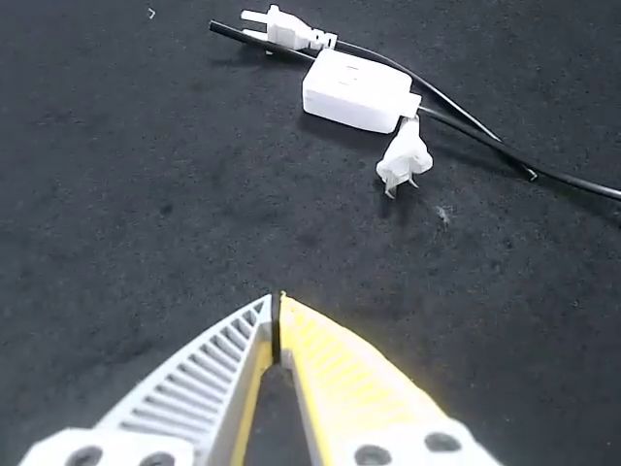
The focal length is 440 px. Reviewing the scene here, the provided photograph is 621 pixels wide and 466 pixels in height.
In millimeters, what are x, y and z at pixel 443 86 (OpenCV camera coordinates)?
(79, -77, 242)

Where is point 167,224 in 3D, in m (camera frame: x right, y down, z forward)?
(-0.059, -0.002, 0.196)

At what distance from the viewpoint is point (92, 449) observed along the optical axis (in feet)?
0.225

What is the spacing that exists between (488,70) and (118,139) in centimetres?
20.3

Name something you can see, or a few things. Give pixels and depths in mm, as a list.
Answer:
- loose plug (402, 160): 199 mm

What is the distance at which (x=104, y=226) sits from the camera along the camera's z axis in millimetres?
194

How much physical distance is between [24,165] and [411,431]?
8.19 inches

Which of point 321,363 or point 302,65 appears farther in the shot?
point 302,65

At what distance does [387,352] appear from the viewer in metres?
0.175

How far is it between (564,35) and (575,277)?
161mm

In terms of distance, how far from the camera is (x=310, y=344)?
103 millimetres

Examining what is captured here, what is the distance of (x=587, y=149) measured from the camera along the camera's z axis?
0.745 feet

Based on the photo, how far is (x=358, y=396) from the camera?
8.6 cm

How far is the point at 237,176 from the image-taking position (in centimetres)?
20.9

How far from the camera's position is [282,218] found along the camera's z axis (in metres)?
0.200

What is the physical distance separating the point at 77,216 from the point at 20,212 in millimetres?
25

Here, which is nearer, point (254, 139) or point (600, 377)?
point (600, 377)

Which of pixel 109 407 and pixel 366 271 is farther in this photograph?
pixel 366 271
